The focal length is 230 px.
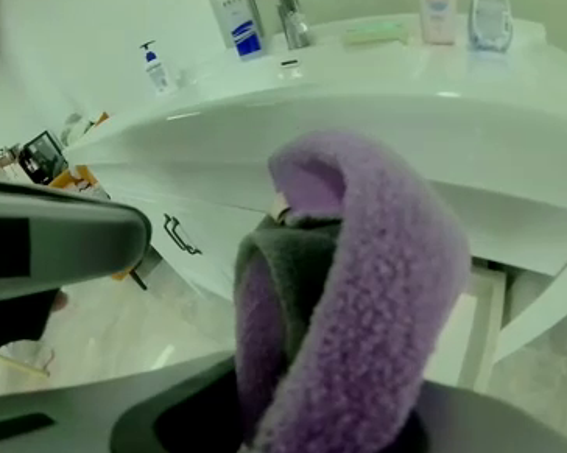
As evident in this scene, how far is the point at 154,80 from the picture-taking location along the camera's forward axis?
22.90 inches

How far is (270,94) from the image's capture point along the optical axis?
135 millimetres

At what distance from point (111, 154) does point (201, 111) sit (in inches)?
9.76

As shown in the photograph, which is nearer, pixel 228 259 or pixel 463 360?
pixel 463 360

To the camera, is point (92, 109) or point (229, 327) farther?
point (92, 109)

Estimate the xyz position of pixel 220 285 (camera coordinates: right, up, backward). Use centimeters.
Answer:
(-19.3, -18.2, -69.4)

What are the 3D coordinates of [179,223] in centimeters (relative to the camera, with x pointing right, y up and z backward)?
(-21.4, 0.7, -46.2)

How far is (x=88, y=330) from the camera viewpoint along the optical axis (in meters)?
1.03

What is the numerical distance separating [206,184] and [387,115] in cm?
24.9

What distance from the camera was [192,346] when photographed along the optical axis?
0.86 metres

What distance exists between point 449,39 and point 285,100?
0.43 meters

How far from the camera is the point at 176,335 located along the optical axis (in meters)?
0.91

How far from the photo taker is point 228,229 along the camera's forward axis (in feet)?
1.21

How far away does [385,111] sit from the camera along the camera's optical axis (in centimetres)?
10.2

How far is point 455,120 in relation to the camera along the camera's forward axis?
8.7 cm

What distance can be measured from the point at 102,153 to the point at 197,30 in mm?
557

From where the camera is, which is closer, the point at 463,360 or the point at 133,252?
the point at 133,252

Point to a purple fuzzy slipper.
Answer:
[352,299]
